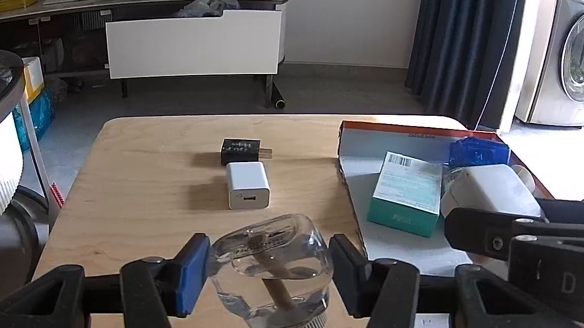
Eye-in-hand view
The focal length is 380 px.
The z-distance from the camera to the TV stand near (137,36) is 1168 millimeters.
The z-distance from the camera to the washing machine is 1384 millimeters.
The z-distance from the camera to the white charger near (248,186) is 375 millimeters.
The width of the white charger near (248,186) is 40 millimeters.
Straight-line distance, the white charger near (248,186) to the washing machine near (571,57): 1869 millimeters.
